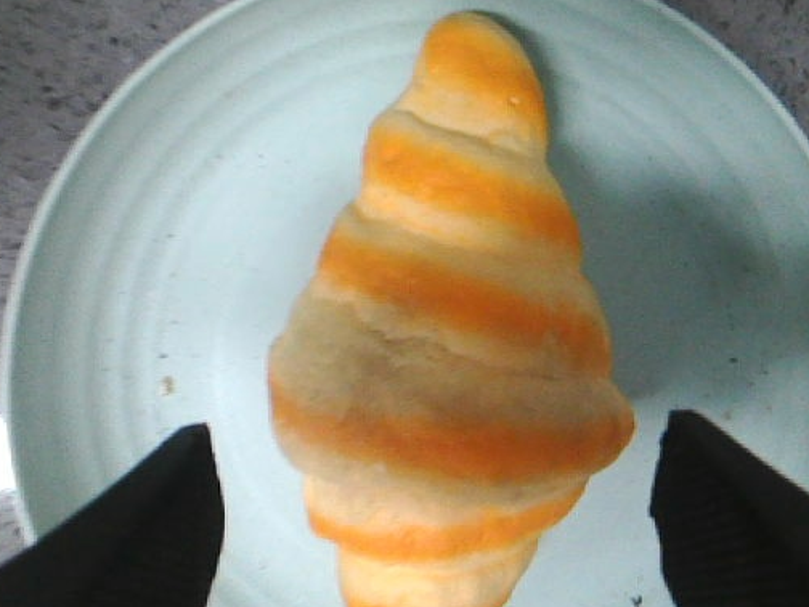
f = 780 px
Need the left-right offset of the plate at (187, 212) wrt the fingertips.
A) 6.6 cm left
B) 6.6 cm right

A)

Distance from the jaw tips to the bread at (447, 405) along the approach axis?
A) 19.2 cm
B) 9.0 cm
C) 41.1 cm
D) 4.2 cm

D)

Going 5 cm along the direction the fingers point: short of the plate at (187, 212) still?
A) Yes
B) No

A)

